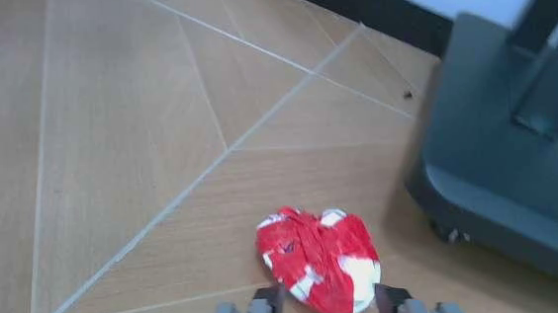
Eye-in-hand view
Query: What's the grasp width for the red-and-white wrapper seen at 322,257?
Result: Around 76 millimetres
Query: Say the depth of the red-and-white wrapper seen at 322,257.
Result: Around 246 millimetres
